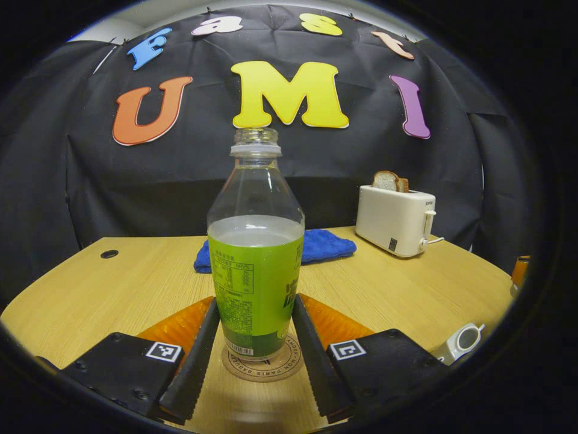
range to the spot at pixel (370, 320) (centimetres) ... 19.2
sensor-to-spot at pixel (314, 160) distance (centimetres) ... 49.8
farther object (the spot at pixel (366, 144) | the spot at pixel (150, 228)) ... spot at pixel (366, 144)
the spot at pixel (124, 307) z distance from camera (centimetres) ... 16.0
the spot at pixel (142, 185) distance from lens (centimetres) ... 41.5
